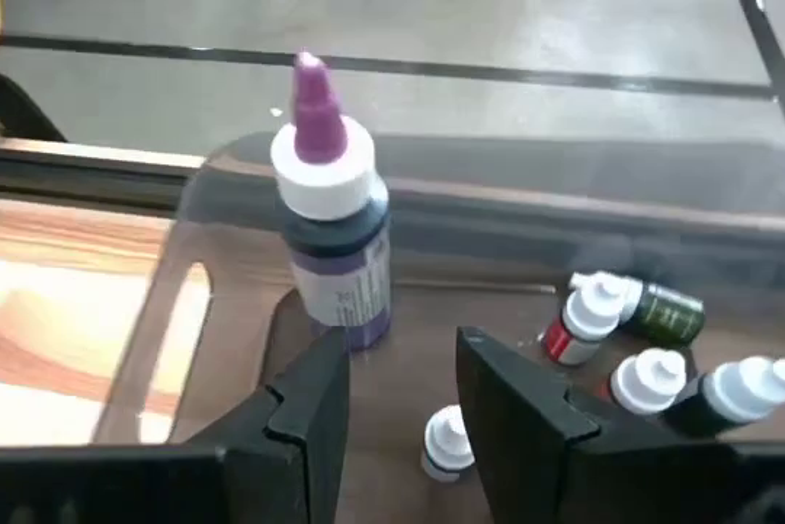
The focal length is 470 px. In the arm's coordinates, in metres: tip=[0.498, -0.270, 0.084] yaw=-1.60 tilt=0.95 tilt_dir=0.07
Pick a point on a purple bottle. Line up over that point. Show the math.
Purple bottle: pixel (330, 184)
Spot straight below the gripper: (421, 433)
Gap right in the image ≈ -0.017 m
Gap up in the image ≈ 0.038 m
Image right, in the arm's axes = (cos(yaw), sin(yaw)) = (cos(-1.60), sin(-1.60)) = (-0.029, -1.000)
Image up, in the arm's axes = (-sin(yaw), cos(yaw)) = (1.000, -0.029)
Move = gap right × image right + gap up × image up = -0.017 × (-0.029, -1.000) + 0.038 × (1.000, -0.029) = (0.038, 0.016) m
New position = tip + move = (0.498, -0.270) + (0.038, 0.016) = (0.536, -0.254) m
Distance to move = √(0.038² + 0.016²) = 0.041 m
Lined up before the move (within 0.02 m)? 0.041 ≥ 0.02, so no
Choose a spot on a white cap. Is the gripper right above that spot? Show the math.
White cap: pixel (650, 377)
Spot straight below the gripper: (421, 433)
Gap right in the image ≈ 0.074 m
Gap up in the image ≈ 0.006 m
Image right, in the arm's axes = (cos(yaw), sin(yaw)) = (cos(-1.60), sin(-1.60)) = (-0.029, -1.000)
Image up, in the arm's axes = (-sin(yaw), cos(yaw)) = (1.000, -0.029)
Move = gap right × image right + gap up × image up = 0.074 × (-0.029, -1.000) + 0.006 × (1.000, -0.029) = (0.004, -0.074) m
New position = tip + move = (0.498, -0.270) + (0.004, -0.074) = (0.502, -0.344) m
Distance to move = √(0.004² + (-0.074)²) = 0.074 m
Lined up (within 0.02 m)? 0.074 ≥ 0.02, so no
